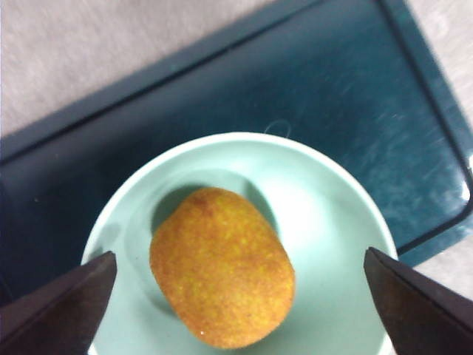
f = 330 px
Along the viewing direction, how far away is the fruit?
About 5.6 in

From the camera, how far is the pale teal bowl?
About 6.5 in

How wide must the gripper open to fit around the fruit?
About 2.2 in

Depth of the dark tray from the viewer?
About 7.5 in

